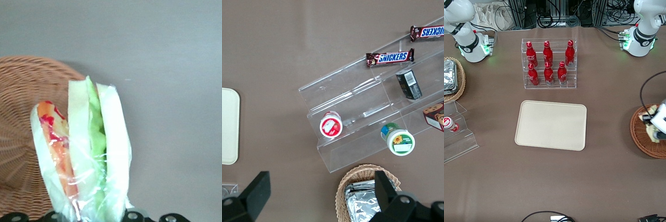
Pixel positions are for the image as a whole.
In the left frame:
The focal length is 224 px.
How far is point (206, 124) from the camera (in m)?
0.402
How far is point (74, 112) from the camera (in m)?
0.127
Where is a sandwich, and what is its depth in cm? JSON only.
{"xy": [84, 157], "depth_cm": 11.4}
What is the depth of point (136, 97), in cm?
39.2
